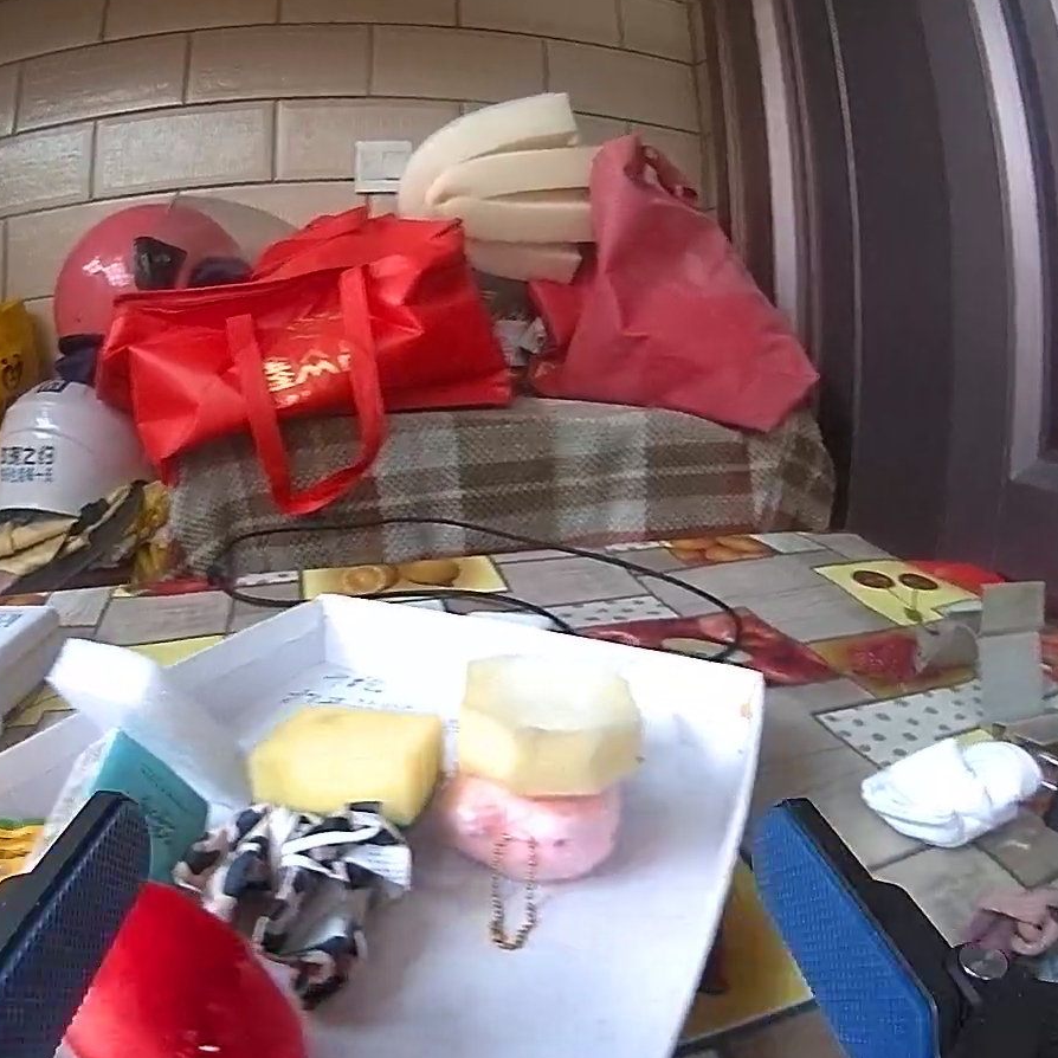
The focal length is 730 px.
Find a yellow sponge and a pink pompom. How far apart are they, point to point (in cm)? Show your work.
Yellow sponge: at (326, 759), depth ≈ 23.5 cm
Pink pompom: at (549, 838), depth ≈ 22.6 cm
Difference in the image plane ≈ 7.7 cm
Depth difference = 23.5 - 22.6 = 0.9 cm
Total distance = √(difference in the image plane² + depth difference²) = √(7.7² + 0.9²) = 7.8 cm
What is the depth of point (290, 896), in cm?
20.0
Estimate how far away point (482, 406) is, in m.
0.751
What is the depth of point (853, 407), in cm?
76.1
